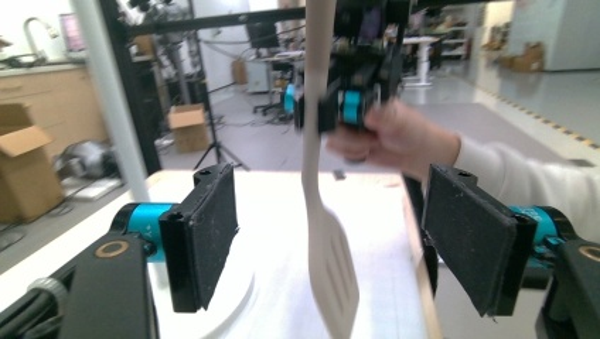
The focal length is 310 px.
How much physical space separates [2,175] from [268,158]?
62.31 inches

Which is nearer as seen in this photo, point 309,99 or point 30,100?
point 309,99

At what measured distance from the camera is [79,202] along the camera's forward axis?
1.954 meters

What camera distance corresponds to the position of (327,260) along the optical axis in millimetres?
210

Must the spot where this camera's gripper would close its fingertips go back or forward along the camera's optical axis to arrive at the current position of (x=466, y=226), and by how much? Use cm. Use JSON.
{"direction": "back", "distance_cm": 3.1}

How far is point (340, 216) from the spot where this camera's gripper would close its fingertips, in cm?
38.3

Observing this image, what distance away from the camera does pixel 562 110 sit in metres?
3.165

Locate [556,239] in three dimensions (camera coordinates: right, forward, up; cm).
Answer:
(6.0, 7.2, -1.7)

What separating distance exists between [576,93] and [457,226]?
198.57 inches

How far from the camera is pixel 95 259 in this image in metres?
0.061

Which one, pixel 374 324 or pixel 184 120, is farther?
pixel 184 120

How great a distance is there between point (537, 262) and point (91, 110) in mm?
3428

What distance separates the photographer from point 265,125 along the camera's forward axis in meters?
3.402

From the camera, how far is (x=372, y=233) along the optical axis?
443 millimetres

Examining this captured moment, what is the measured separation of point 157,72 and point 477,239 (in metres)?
3.792

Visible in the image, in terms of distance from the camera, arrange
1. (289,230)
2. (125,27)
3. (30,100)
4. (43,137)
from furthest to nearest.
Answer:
(30,100) > (43,137) > (125,27) > (289,230)

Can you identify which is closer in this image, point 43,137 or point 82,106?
point 43,137

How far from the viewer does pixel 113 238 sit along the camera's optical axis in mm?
67

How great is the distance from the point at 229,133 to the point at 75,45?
1710mm

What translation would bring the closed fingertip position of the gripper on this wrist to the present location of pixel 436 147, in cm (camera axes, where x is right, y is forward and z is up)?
(12.8, 19.7, 3.0)

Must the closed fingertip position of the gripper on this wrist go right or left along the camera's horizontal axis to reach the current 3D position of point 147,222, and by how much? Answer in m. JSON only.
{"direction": "left", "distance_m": 0.049}

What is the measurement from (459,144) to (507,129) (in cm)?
307.2

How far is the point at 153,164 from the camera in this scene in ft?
4.628

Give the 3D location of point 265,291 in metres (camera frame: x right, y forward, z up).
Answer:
(-0.040, 0.353, -0.141)

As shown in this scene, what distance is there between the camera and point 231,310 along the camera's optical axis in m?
0.319

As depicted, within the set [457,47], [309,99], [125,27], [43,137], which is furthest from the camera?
[457,47]

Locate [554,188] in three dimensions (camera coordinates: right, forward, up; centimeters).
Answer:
(26.3, 31.6, -2.0)
